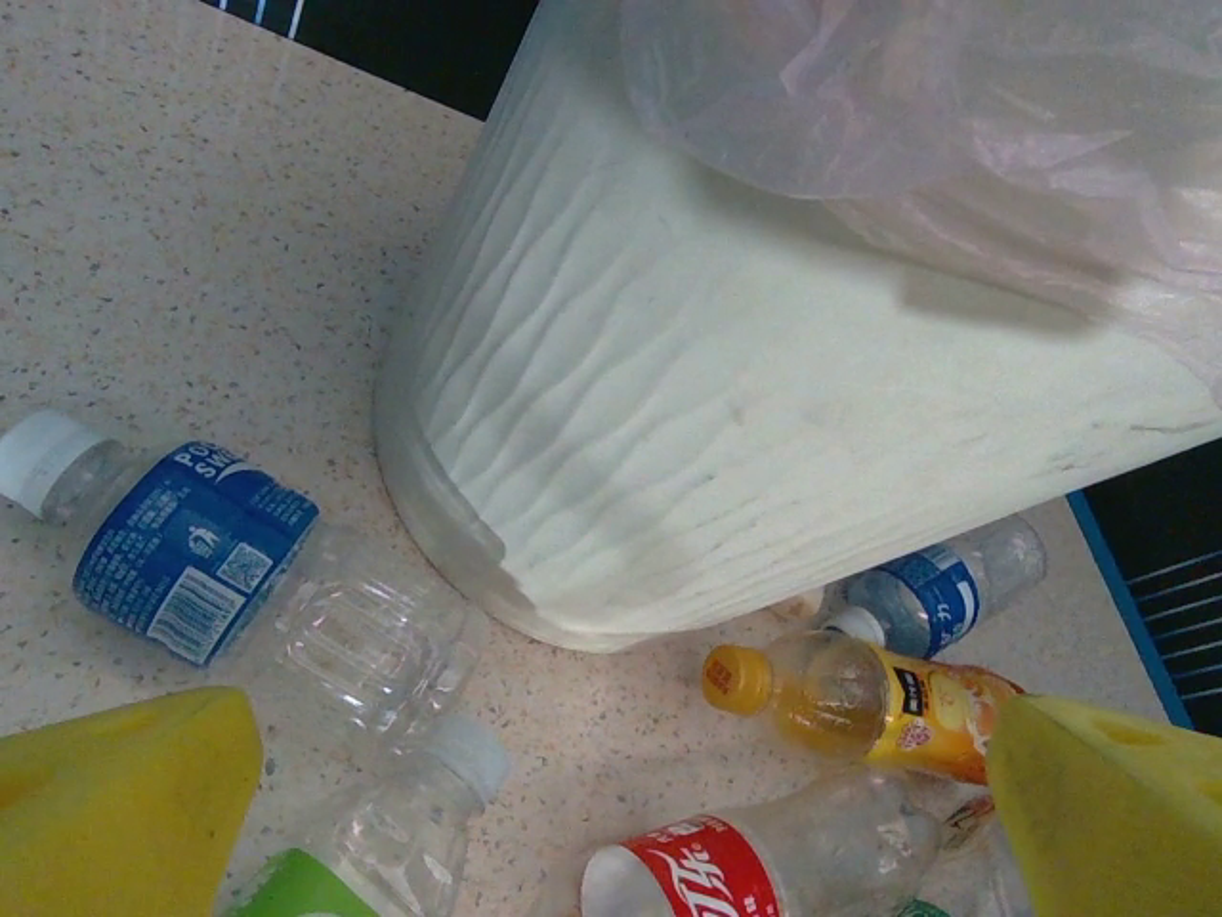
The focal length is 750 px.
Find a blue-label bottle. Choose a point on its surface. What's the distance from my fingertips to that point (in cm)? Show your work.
Where the fingertips would meet: at (620, 730), depth ≈ 9.3 cm
Blue-label bottle: at (193, 545), depth ≈ 22.0 cm
Forward = object depth - fingertip depth = 22.0 - 9.3 = 12.7 cm
Right of the fingertips ≈ -12.5 cm
Down from the fingertips ≈ -0.8 cm
Total distance = sqrt(forward^2 + right^2 + down^2) = sqrt(12.7^2 + (-12.5)^2 + (-0.8)^2) = 17.8 cm
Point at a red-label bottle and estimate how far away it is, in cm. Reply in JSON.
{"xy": [757, 874], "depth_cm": 26.9}
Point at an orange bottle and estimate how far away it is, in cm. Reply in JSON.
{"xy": [860, 698], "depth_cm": 35.0}
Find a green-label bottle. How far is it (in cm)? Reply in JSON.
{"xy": [365, 841], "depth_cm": 21.2}
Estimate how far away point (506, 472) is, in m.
0.26
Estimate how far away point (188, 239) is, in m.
0.34
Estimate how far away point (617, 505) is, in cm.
23.8
